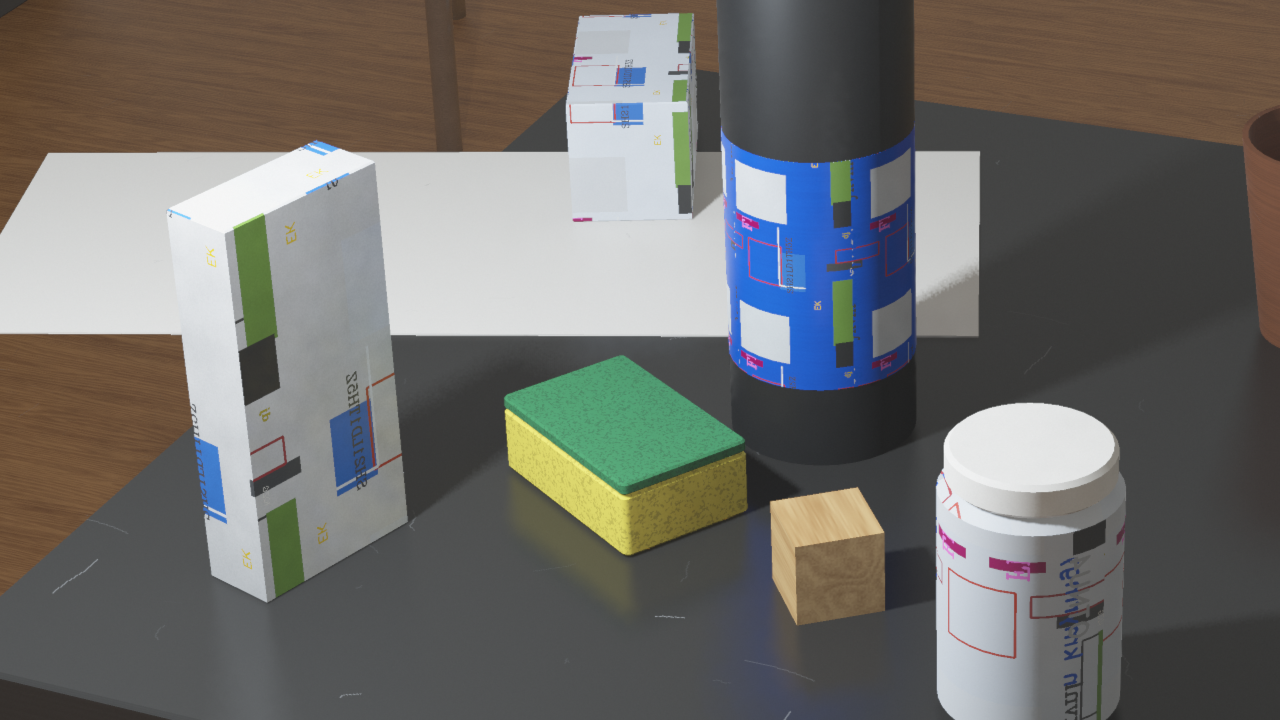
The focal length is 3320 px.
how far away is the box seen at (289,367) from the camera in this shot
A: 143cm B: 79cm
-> A
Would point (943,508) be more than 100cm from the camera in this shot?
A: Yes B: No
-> A
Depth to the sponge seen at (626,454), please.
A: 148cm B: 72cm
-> A
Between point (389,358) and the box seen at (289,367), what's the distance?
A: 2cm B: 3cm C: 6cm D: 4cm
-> C
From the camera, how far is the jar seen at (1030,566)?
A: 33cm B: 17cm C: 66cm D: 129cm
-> D
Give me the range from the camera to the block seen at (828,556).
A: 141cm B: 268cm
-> A
